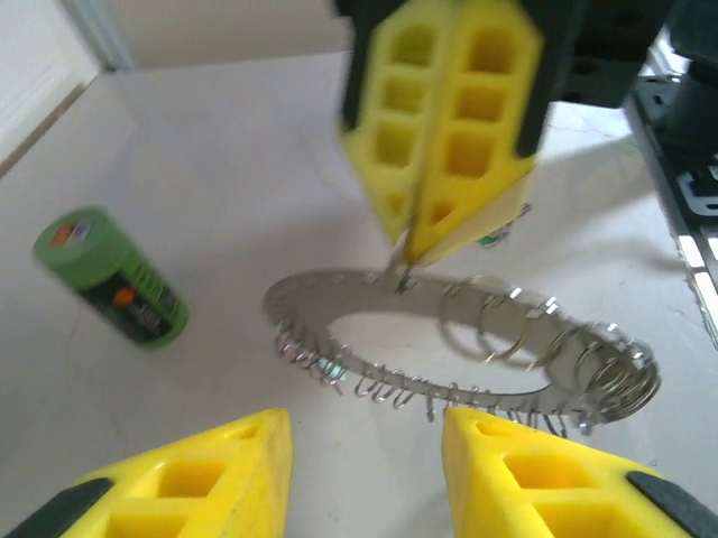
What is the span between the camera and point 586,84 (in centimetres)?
14.2

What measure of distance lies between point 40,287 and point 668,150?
0.575m

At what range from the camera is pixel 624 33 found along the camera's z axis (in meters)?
0.124

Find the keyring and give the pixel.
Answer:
(370, 361)

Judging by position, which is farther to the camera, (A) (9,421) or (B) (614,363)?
(A) (9,421)

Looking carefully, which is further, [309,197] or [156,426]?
[309,197]

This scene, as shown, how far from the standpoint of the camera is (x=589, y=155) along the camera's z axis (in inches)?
15.63

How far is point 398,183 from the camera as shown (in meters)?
0.110

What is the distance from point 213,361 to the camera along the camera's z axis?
0.325m

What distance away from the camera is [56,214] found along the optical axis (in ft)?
1.545

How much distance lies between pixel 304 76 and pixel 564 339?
54.0 centimetres

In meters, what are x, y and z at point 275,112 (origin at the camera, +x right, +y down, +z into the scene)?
(-0.101, -0.187, 0.529)

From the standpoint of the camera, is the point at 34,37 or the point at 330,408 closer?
the point at 330,408

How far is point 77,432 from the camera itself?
12.07 inches

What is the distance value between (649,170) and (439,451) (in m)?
0.300

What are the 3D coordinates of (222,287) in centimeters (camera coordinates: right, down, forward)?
(-11.5, 1.6, 36.9)

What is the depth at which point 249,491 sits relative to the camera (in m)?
0.066

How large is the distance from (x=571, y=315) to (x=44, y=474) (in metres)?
0.371
